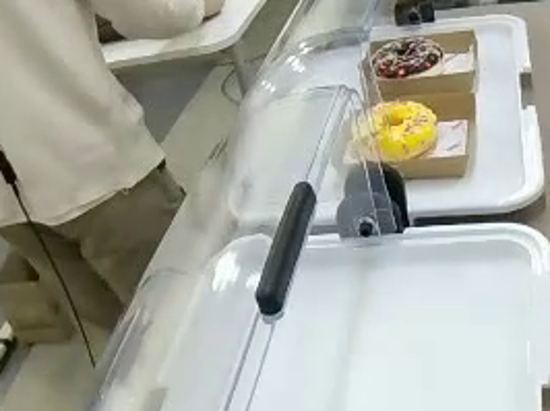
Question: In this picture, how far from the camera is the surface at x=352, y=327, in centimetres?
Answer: approximately 58.9 centimetres

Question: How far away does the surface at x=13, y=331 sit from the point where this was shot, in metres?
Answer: approximately 2.133 metres

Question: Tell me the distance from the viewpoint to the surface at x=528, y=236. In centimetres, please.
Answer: approximately 59.5 centimetres

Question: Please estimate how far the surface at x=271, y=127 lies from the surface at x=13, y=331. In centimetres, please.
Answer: approximately 184.6 centimetres

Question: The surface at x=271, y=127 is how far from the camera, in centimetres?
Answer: approximately 51.5 centimetres

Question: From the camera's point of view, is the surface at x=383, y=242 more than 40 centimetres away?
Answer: yes

